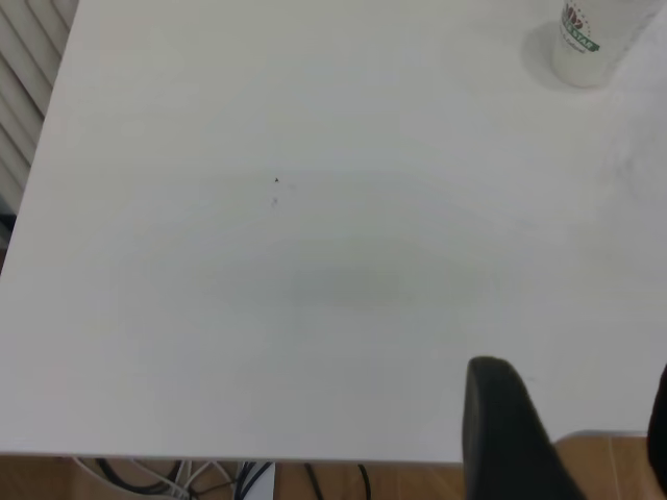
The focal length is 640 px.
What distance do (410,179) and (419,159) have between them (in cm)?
2.2

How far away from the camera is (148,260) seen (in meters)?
0.537

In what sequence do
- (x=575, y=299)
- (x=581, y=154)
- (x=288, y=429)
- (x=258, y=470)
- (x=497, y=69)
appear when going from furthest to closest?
(x=258, y=470), (x=497, y=69), (x=581, y=154), (x=575, y=299), (x=288, y=429)

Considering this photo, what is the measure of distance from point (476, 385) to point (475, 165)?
1.551 ft

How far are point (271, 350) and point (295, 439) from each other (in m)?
0.071

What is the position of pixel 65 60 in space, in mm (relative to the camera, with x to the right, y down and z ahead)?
(-267, -191, 626)

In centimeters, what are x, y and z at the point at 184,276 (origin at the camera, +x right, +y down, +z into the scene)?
(-12.9, 1.6, 53.0)

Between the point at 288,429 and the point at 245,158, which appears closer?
the point at 288,429

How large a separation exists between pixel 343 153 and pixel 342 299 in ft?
0.458

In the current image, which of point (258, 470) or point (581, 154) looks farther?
point (258, 470)

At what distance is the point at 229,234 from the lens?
1.784 ft

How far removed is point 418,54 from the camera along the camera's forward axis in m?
0.616

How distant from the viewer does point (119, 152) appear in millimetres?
581

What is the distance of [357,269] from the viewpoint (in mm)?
528

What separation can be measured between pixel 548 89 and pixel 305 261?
0.280 metres

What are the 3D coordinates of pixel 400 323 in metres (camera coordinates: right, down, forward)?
(0.048, 0.053, 0.507)

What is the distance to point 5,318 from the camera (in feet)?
1.704

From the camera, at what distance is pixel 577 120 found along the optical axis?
580 millimetres

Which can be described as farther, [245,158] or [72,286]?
[245,158]

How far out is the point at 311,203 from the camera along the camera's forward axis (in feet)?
1.818

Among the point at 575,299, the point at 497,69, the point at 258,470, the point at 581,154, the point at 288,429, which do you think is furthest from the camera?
the point at 258,470

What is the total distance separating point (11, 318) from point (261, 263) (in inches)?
8.00

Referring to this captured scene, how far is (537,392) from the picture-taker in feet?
1.584
